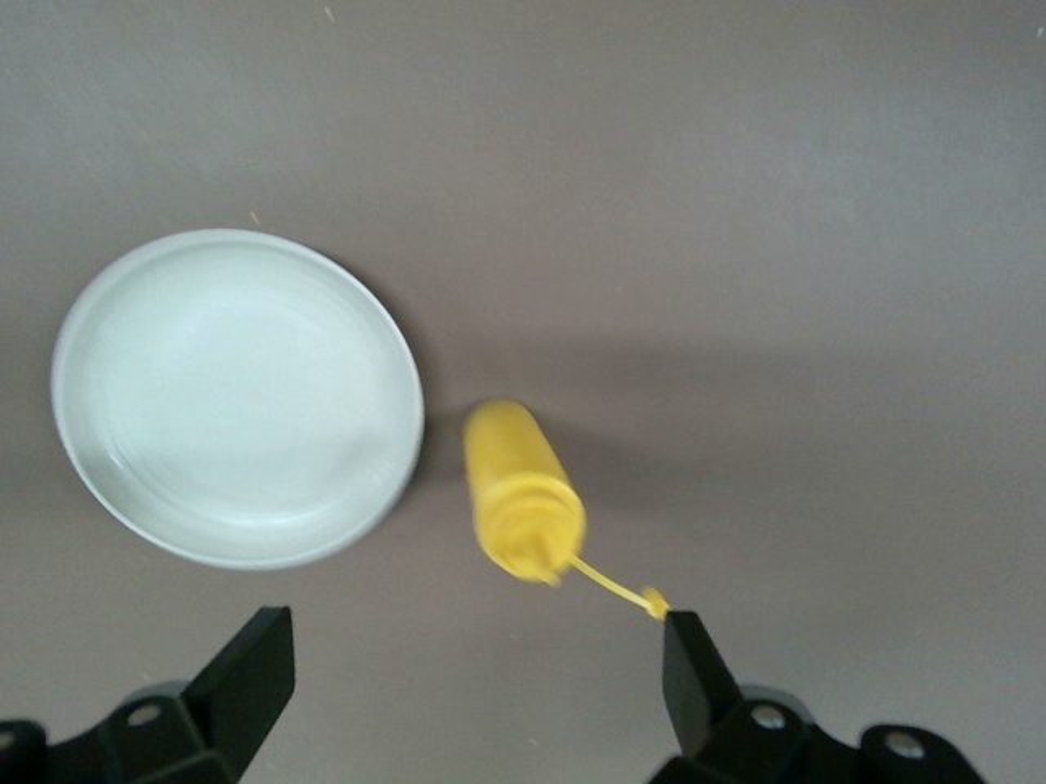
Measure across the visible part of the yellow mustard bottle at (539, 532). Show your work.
Real span ≈ 4.4 cm
Edges: (497, 563), (581, 503)
Span in the image = √((581 - 497)² + (563 - 503)²) = 103 px
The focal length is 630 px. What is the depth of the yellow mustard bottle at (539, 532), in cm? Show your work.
Distance = focal length · real span / span in the image = 630 · 4.4 / 103 = 26.9 cm
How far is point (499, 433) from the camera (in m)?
0.349
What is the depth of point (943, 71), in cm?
39.0
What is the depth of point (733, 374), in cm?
42.1
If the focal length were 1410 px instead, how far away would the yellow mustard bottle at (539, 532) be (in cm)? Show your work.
Distance = focal length · real span / span in the image = 1410 · 4.4 / 103 = 60.2 cm
